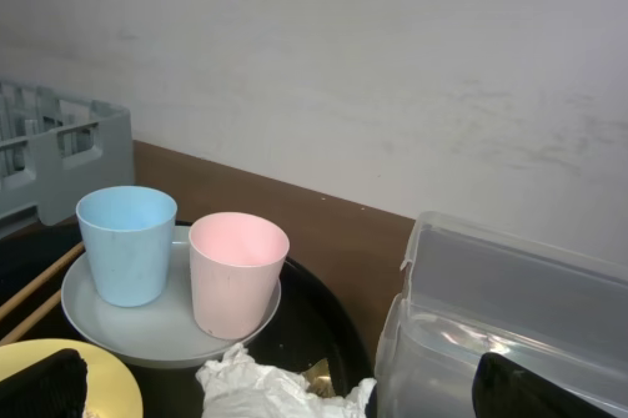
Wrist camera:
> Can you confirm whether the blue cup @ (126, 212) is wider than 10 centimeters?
no
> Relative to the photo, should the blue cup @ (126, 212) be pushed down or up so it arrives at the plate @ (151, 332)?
down
